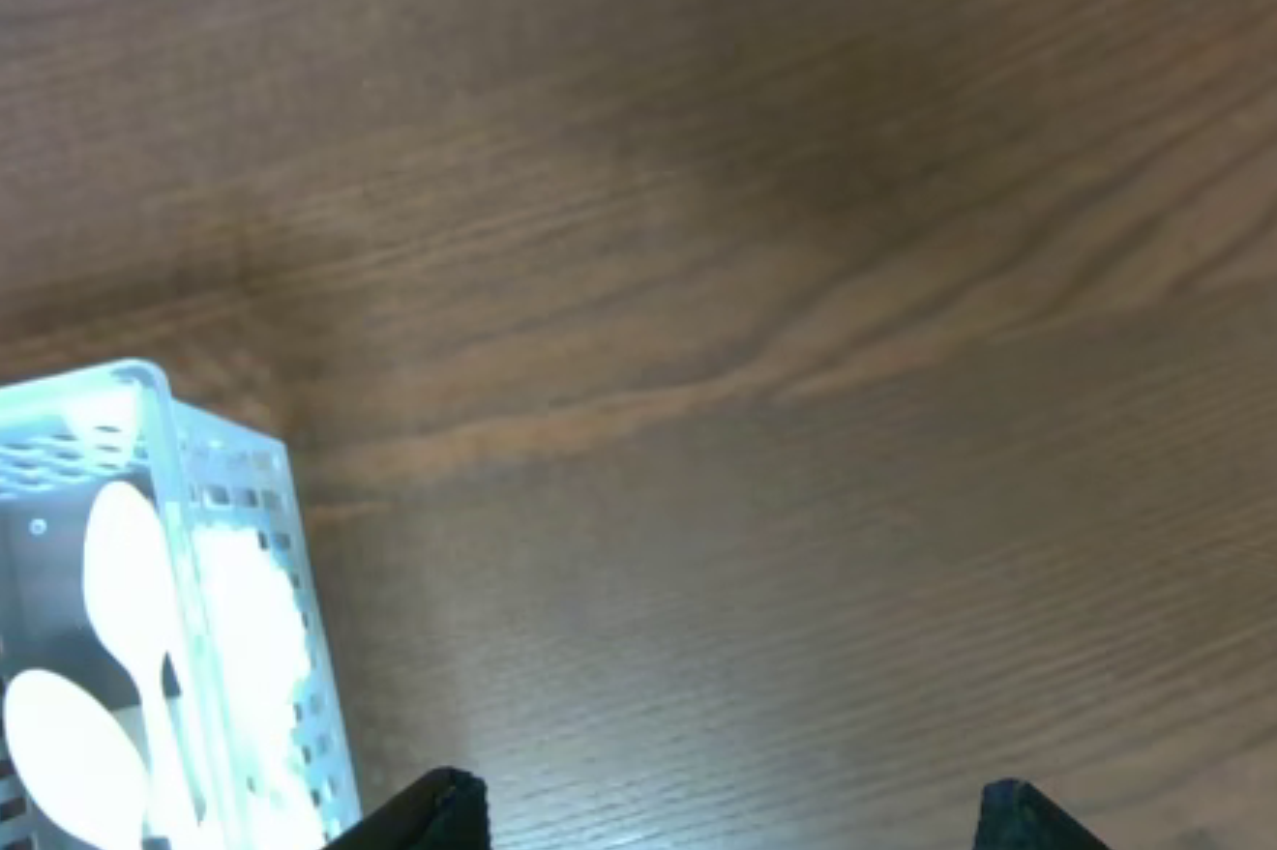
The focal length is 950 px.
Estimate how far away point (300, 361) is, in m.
0.330
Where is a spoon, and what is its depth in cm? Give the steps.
Location: (79, 767)
Edges: (71, 831), (147, 773)
Size in the image = sqrt((147 - 71)^2 + (831 - 773)^2) = 96 px
Actual size: about 3.0 cm
Distance = focal length * actual size / size in the image = 950 * 3.0 / 96 = 29.7 cm
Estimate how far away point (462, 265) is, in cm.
33.1
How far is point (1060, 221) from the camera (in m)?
0.331
